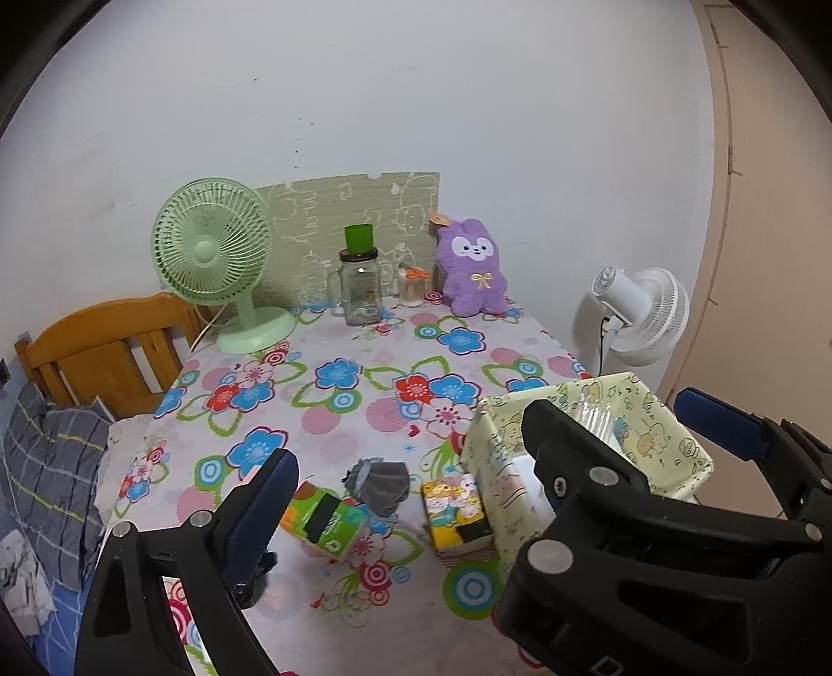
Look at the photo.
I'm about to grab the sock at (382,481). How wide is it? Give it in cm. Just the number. 6
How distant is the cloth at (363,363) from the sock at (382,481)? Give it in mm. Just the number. 249
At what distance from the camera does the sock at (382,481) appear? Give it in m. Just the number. 0.28
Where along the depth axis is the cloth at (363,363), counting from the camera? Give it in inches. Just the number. 20
